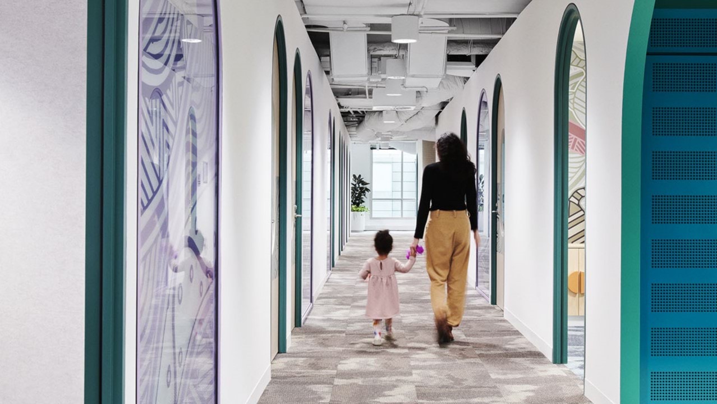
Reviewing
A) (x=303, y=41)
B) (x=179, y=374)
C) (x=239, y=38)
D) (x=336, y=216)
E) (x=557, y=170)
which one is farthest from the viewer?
(x=336, y=216)

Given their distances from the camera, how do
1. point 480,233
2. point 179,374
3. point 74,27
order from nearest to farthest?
point 74,27
point 179,374
point 480,233

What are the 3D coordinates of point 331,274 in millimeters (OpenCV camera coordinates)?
(-403, 1066, 9828)

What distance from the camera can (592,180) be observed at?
3768mm

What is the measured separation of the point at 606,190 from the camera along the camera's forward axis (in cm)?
352

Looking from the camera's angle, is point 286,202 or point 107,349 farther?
point 286,202

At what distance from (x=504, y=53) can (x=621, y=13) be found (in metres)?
3.23

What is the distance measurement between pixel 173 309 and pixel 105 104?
2.69ft

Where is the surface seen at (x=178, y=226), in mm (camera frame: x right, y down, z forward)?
(-589, 82, 2170)

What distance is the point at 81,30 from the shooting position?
152 centimetres

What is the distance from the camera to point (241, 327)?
3.30m

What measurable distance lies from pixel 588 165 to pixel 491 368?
151 cm

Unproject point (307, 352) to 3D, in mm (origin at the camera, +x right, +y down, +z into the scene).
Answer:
(-376, 1104, 4867)

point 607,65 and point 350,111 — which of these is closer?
point 607,65

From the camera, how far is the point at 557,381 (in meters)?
4.12

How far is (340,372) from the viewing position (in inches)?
171

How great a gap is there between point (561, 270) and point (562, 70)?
1.38 metres

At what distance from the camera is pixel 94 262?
1.55m

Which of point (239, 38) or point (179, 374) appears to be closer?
point (179, 374)

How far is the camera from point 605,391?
3523mm

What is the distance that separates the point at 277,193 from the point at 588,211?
2.19m

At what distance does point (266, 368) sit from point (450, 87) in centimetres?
702

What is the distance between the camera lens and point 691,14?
3.40 meters
